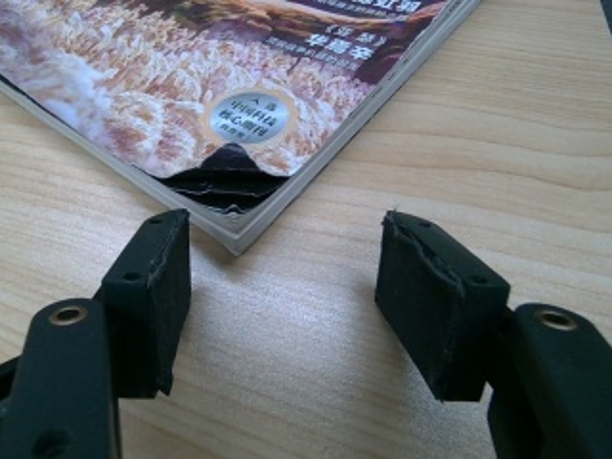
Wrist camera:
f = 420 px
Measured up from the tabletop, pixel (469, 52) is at 0.000 meters.
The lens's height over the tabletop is 0.101 meters.
